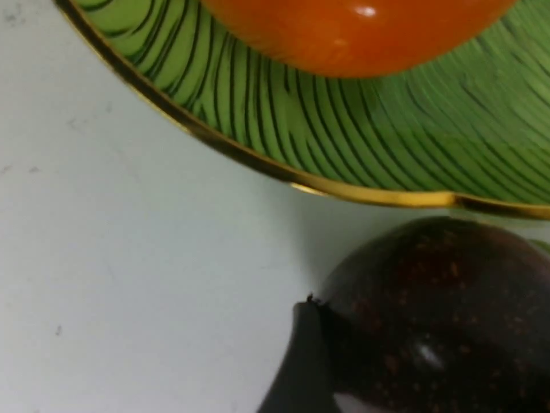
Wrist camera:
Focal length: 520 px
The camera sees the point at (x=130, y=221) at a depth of 14.0 centimeters.
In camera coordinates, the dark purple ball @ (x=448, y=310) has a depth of 9.9 centimeters.
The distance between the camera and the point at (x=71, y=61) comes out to 13.4 centimeters.
